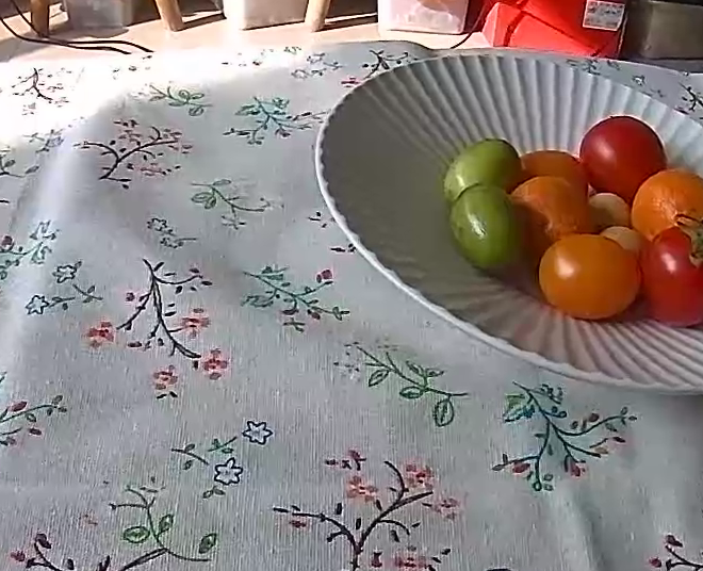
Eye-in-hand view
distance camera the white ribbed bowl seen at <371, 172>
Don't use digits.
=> thirty centimetres
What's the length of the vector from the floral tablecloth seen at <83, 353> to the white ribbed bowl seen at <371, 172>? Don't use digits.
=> thirteen centimetres
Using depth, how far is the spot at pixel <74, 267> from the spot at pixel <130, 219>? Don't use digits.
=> three centimetres
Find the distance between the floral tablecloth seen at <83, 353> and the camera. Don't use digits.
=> twenty-seven centimetres
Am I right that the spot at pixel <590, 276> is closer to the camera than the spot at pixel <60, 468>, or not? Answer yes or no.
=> no
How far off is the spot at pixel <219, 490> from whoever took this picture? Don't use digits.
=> twenty-three centimetres
